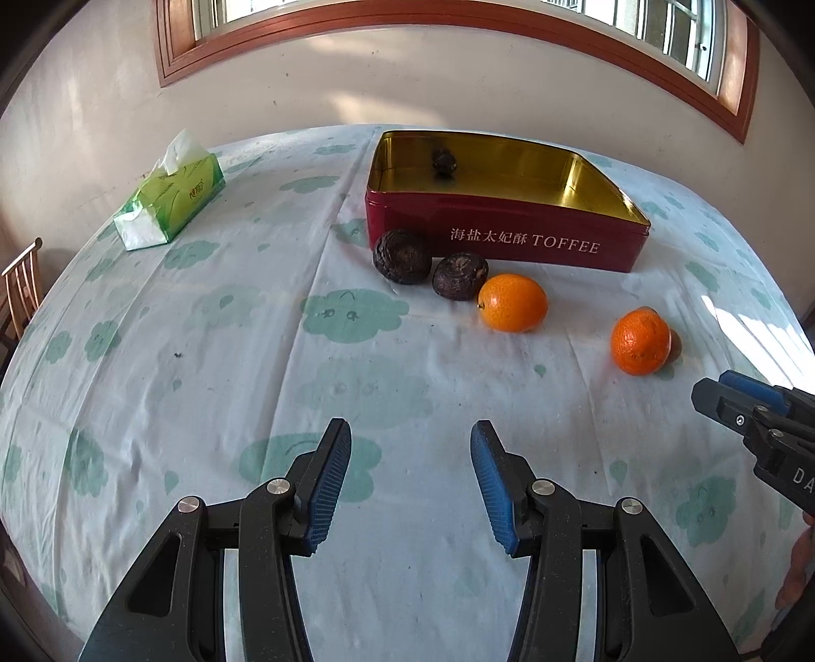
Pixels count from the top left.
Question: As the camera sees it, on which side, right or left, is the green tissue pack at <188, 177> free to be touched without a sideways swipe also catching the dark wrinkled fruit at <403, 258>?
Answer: left

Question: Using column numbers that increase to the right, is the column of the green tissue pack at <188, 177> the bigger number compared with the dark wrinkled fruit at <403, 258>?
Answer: no

